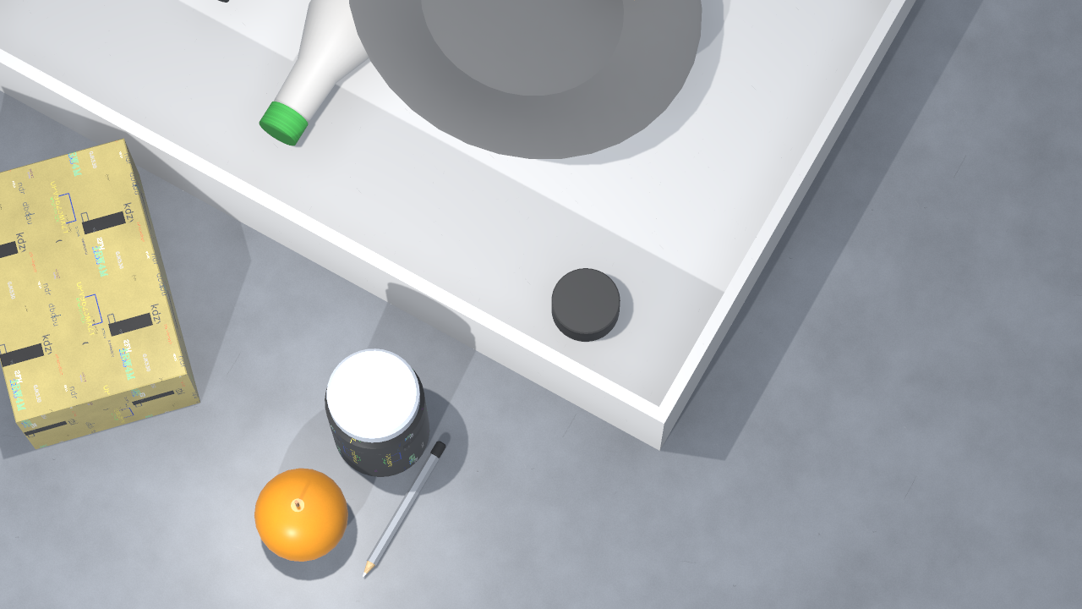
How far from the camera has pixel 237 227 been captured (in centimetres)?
196.1

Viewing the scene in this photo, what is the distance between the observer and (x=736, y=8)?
6.577 feet

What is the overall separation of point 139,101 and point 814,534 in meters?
0.569

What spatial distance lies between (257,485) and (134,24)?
353mm

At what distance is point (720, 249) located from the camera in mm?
1952

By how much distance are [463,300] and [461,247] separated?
9.5cm

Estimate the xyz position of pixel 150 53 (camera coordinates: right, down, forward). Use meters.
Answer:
(-0.281, -0.180, 1.996)

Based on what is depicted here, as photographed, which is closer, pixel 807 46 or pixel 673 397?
pixel 673 397

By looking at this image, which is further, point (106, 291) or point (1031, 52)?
point (1031, 52)

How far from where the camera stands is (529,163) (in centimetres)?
197.1

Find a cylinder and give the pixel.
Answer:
(585, 304)

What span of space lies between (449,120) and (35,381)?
330mm

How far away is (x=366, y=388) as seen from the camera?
1817 millimetres

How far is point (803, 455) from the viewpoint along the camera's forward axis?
6.272ft

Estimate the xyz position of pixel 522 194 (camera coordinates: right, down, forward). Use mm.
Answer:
(-13, -78, 1964)

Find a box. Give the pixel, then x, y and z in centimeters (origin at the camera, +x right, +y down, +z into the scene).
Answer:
(85, 299), at (-30.6, -0.3, 186.5)

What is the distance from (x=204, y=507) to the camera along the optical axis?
1902 mm

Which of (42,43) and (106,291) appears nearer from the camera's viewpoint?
(106,291)

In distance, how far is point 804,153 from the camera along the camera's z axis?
1896mm
